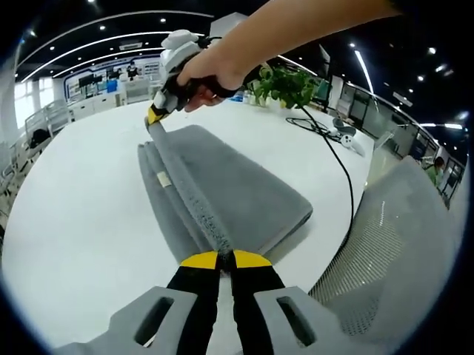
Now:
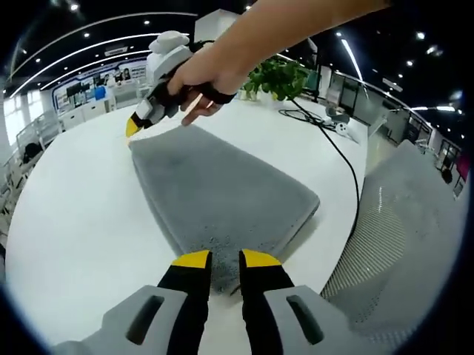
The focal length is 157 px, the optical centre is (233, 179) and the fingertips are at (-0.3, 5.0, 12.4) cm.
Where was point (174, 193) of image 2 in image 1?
[176, 191]
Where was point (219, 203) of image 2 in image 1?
[218, 203]
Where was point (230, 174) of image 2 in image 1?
[231, 177]
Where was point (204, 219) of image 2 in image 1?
[202, 217]
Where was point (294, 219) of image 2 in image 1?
[285, 223]
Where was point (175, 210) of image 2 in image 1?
[175, 207]
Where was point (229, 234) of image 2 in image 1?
[224, 233]
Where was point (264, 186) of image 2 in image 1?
[261, 190]
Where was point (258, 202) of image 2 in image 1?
[253, 205]
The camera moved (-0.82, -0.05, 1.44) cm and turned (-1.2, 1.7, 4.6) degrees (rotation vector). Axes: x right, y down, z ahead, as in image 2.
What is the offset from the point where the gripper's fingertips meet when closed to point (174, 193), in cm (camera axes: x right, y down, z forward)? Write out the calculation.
Match in image 1: (176, 191)
Lens distortion: small
Corrected for the turn = (176, 191) rotated by (1.2, -1.7, -4.6) degrees = (172, 193)
Parallax in x = 172 - 174 = -2 px, too small to triangulate
Depth by eye ~ 20.7 cm
Right of the camera ~ -8.1 cm
Down from the camera ~ 1.9 cm
Offset = (right, down, depth) - fingertips = (-8.1, 1.9, 20.7) - (-0.3, 5.0, 12.4) = (-7.8, -3.1, 8.3) cm
Is that point where the fingertips would close? no
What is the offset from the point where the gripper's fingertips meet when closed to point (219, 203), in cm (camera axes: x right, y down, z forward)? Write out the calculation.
Match in image 1: (218, 203)
Lens distortion: small
Corrected for the turn = (218, 203) rotated by (1.2, -1.7, -4.6) degrees = (215, 201)
Parallax in x = 215 - 219 = -4 px, too small to triangulate
Depth by eye ~ 19.3 cm
Right of the camera = (x - centre x) * depth / focal length = (219 - 233) * 19.3 / 157 = -1.7 cm
Down from the camera = (y - centre y) * depth / focal length = (203 - 179) * 19.3 / 157 = 3.0 cm
Offset = (right, down, depth) - fingertips = (-1.7, 3.0, 19.3) - (-0.3, 5.0, 12.4) = (-1.4, -2.0, 6.9) cm
Is that point where the fingertips would close? no
